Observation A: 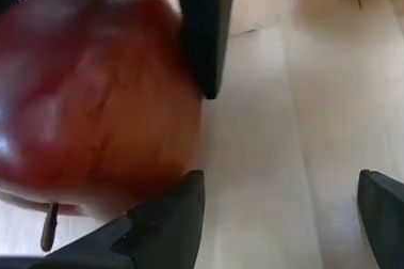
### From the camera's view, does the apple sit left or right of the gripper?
left

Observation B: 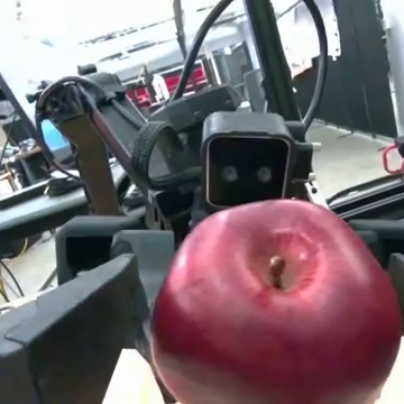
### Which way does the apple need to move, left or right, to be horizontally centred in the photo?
left

